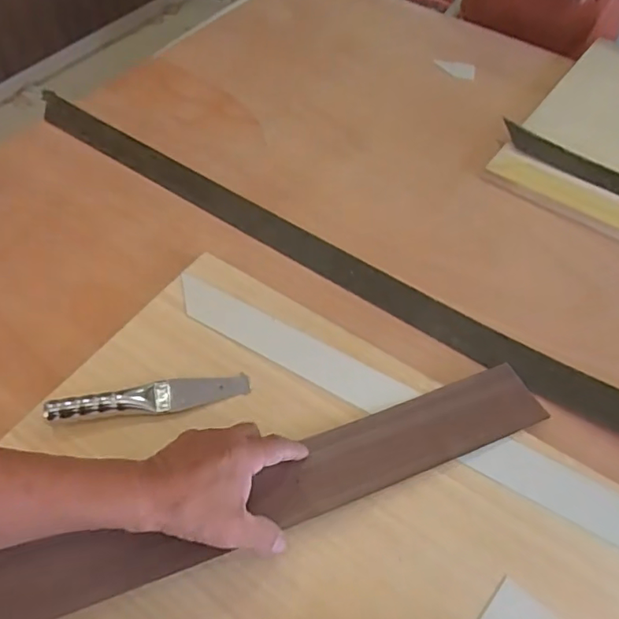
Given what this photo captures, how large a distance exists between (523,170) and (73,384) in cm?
66.0

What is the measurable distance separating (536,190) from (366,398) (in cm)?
41.6

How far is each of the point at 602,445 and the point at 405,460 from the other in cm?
21.1

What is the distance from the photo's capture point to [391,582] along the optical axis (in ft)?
1.543

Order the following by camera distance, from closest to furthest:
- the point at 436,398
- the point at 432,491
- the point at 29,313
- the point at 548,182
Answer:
the point at 432,491 → the point at 436,398 → the point at 29,313 → the point at 548,182

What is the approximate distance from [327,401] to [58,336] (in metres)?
0.325

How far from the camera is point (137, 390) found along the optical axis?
21.91 inches

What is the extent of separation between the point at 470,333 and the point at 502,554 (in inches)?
9.65

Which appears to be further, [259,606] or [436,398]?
[436,398]

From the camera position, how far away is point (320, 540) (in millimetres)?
486

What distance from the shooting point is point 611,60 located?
1000mm

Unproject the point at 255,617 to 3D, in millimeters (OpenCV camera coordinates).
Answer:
(-45, 256, 452)

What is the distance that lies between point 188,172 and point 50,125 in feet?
0.806

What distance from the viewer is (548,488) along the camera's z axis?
514mm

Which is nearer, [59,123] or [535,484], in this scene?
[535,484]

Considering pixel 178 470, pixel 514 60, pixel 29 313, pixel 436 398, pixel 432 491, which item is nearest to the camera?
pixel 178 470

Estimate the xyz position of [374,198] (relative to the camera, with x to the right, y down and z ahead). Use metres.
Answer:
(0.089, -0.152, 0.746)

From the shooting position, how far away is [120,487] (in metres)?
0.398

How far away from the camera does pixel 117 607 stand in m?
0.447

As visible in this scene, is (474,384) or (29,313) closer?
(474,384)

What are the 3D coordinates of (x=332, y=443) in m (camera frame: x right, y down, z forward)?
(0.023, 0.130, 0.527)

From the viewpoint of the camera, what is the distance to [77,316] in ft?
2.128

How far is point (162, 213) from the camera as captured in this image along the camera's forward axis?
0.733 metres
